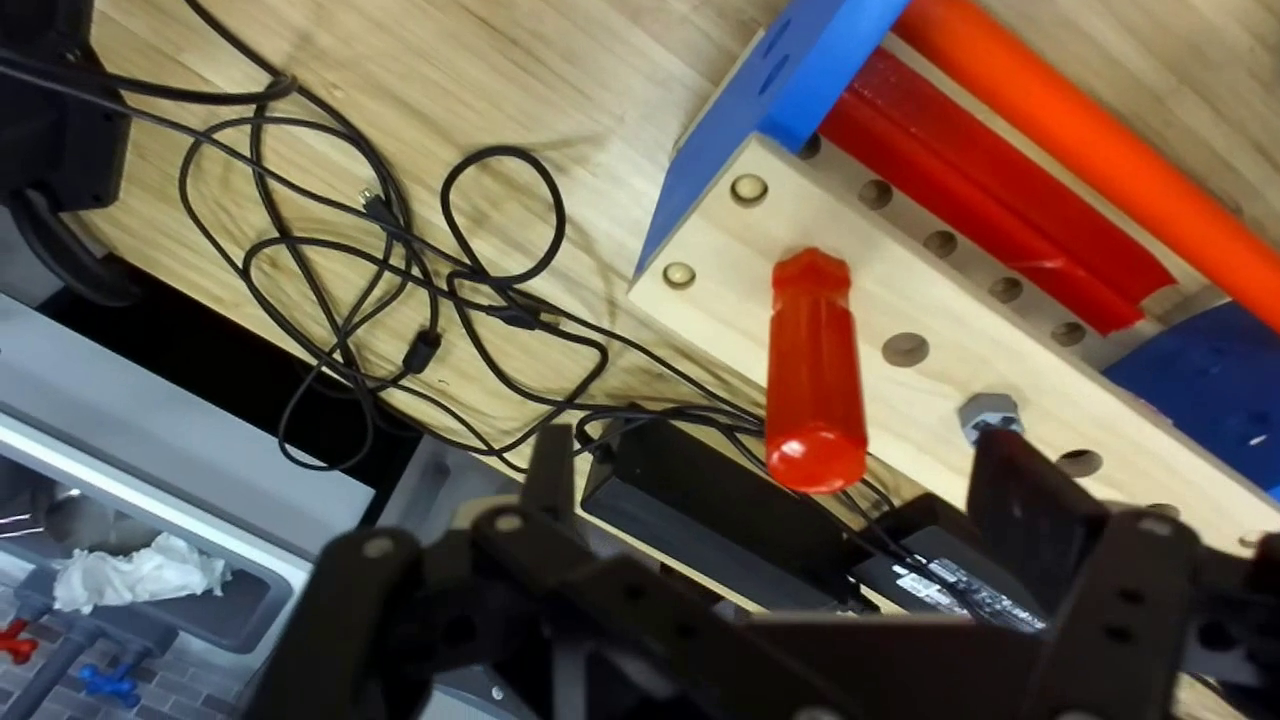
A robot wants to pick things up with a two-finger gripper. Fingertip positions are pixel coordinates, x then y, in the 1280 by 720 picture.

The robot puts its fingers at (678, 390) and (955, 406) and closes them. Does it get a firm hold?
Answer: Yes

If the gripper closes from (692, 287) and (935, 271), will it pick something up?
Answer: No

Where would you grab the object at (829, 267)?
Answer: [[737, 404], [895, 356]]

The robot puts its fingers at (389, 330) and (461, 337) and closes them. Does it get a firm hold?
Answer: Yes

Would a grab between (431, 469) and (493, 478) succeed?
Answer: No

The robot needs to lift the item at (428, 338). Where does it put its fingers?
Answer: [[406, 317], [459, 350]]

